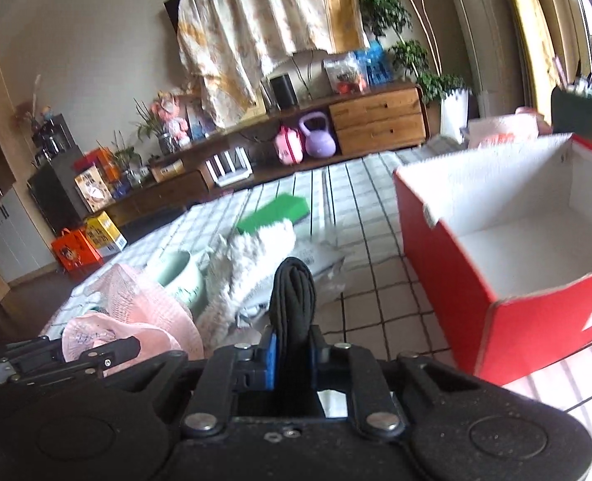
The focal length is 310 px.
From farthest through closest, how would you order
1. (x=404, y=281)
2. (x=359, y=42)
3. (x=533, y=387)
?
(x=359, y=42) → (x=404, y=281) → (x=533, y=387)

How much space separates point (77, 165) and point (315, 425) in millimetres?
2620

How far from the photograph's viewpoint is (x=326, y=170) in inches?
25.17

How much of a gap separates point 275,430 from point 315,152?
1.66 m

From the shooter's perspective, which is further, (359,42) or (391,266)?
(359,42)

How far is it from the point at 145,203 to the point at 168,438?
2102 millimetres

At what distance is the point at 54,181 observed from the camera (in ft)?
5.91

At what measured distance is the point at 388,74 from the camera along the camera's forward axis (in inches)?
62.53

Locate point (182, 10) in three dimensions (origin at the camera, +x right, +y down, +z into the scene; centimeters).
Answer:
(-66.1, -137.5, 135.7)

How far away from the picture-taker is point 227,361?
90 millimetres

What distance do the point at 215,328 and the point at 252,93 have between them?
1.67 meters

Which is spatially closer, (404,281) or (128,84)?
(404,281)

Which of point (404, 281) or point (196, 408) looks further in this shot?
point (404, 281)

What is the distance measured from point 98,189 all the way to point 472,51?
101.63 inches

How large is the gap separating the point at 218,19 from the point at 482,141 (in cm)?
168.0

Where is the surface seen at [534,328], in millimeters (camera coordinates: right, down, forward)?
(141, 49, 136)

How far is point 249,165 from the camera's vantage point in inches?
71.71

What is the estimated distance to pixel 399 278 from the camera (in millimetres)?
317

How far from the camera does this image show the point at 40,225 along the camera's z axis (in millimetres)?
2108

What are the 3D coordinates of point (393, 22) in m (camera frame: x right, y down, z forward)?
(0.508, -1.154, 1.265)

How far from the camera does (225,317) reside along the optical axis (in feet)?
0.90

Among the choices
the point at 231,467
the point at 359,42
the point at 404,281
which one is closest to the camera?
the point at 231,467

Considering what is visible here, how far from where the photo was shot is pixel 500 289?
250 mm
